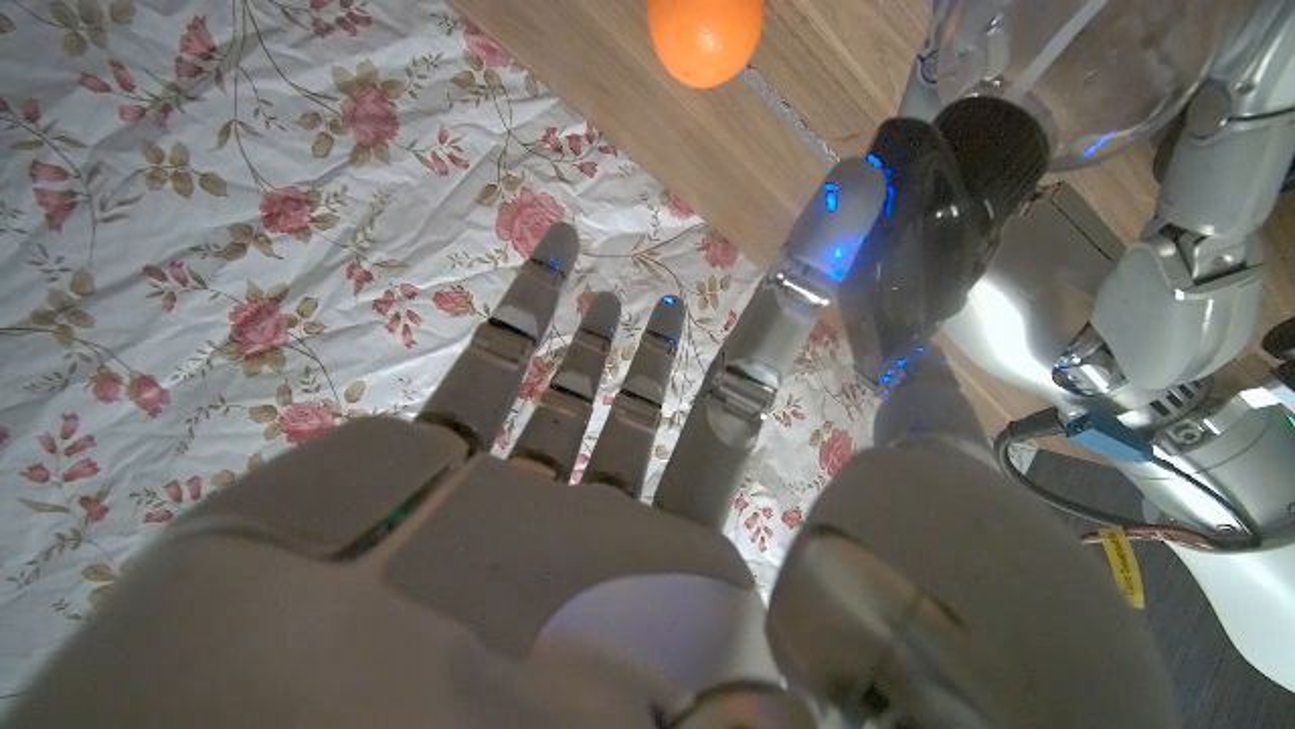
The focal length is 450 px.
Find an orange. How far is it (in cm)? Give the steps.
Position in the image: (703, 29)
Opposite edges: (654, 44), (755, 44)
Size in pixels = 755 − 654 = 101 px
Real size ≈ 6.3 cm
Distance from the camera = focal length × real size ÷ size in pixels = 450 × 6.3 ÷ 101 = 28.1 cm
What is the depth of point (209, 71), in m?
0.437
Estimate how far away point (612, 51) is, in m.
0.428
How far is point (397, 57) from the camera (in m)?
0.489
